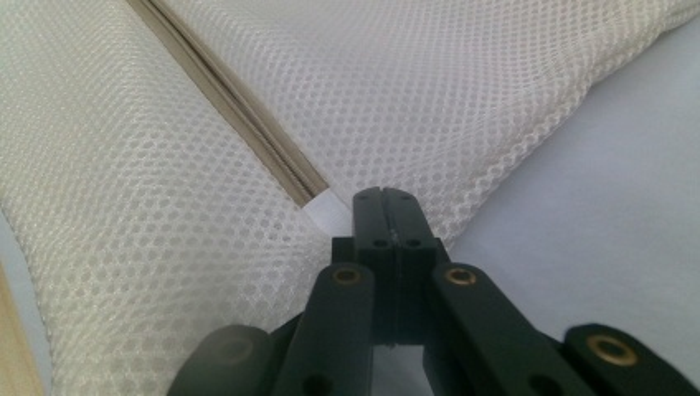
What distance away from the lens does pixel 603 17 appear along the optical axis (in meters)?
0.161

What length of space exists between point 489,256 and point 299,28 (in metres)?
0.136

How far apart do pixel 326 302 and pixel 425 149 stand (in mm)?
69

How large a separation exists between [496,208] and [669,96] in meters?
0.111

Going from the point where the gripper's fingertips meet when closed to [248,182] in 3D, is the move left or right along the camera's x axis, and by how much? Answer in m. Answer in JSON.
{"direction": "left", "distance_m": 0.038}

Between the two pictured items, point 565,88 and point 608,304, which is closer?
point 608,304

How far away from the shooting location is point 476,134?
4.58 inches

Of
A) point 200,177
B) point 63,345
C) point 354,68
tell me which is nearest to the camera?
point 63,345

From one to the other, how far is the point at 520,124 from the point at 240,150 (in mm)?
92

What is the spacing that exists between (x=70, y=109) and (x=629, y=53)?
0.732 feet

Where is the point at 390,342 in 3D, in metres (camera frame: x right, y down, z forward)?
(0.009, 0.031, 0.078)

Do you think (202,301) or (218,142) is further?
(218,142)

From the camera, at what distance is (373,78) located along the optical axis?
0.145 metres

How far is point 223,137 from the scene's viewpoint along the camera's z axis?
4.73 inches

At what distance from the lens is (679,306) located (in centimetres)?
10.5

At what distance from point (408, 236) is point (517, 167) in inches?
2.24

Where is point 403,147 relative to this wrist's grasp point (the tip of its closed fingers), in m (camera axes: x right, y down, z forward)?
(0.009, -0.023, 0.004)

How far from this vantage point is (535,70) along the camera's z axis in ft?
0.477

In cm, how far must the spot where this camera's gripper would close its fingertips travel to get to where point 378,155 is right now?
2.0

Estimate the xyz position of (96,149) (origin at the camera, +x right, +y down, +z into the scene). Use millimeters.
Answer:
(-80, -15, 113)

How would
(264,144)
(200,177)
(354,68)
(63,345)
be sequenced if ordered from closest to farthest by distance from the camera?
(63,345) < (200,177) < (264,144) < (354,68)

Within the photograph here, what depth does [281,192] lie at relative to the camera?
0.104 meters

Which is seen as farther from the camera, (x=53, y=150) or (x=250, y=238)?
(x=53, y=150)

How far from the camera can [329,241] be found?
9.5 cm

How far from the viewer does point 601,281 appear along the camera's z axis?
11.0 centimetres

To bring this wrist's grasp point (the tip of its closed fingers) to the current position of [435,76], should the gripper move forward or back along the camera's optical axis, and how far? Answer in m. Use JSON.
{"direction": "forward", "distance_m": 0.032}

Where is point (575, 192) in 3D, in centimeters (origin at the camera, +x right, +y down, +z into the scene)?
(8.0, -0.2, 12.7)
